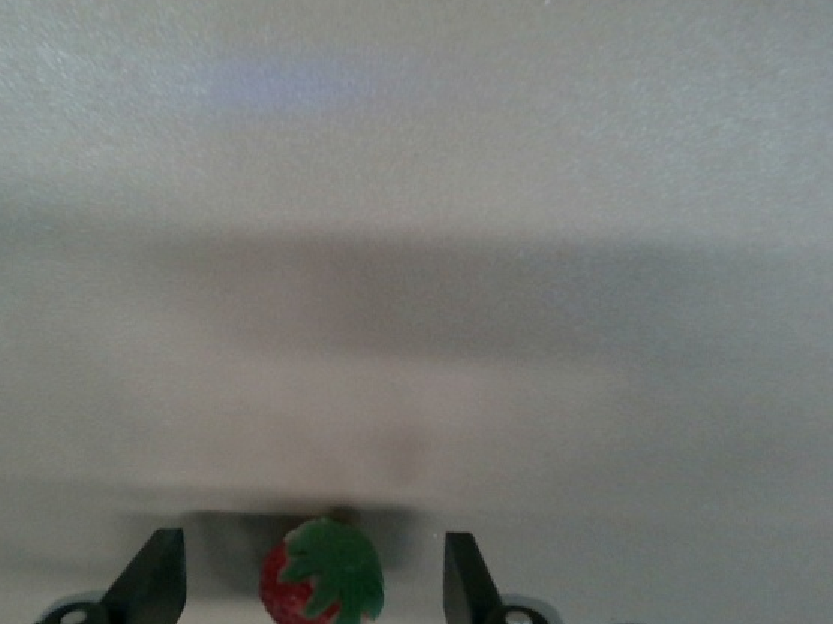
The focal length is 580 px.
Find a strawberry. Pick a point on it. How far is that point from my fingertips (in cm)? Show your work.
Where the fingertips would meet: pixel (319, 555), depth ≈ 16.4 cm
Strawberry: pixel (321, 578), depth ≈ 14.4 cm
Forward = object depth - fingertip depth = 14.4 - 16.4 = -2.0 cm
Right of the fingertips ≈ 0.2 cm
Down from the fingertips ≈ -0.2 cm
Straight-line distance = sqrt(forward^2 + right^2 + down^2) = sqrt((-2.0)^2 + 0.2^2 + (-0.2)^2) = 2.0 cm
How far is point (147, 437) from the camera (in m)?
0.152
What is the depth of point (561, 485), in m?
0.161
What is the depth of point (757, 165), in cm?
13.9
